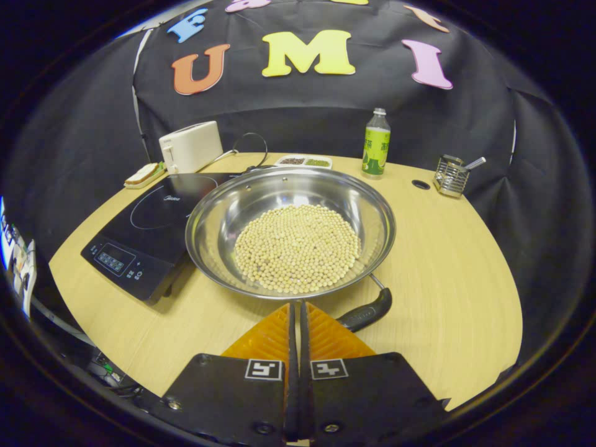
Operator: Estimate the camera's range to point (220, 326).
Robot: Maybe 197mm.
Operator: Estimate the camera's range to point (341, 254).
Robot: Maybe 279mm.
Operator: Estimate the camera's range to point (239, 155).
Robot: Maybe 685mm.
Operator: Estimate the camera's range to point (316, 207).
Robot: Maybe 362mm.
Operator: Estimate the camera's range to point (187, 97).
Robot: Maybe 621mm.
